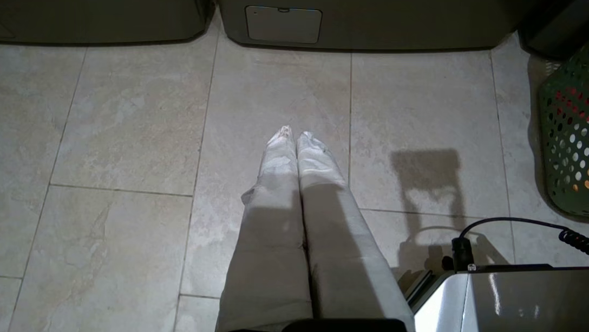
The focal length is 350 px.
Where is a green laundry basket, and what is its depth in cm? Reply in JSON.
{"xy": [574, 99], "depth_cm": 66.6}
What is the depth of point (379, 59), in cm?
85.2
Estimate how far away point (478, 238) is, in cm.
71.1
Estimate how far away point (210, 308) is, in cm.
69.7
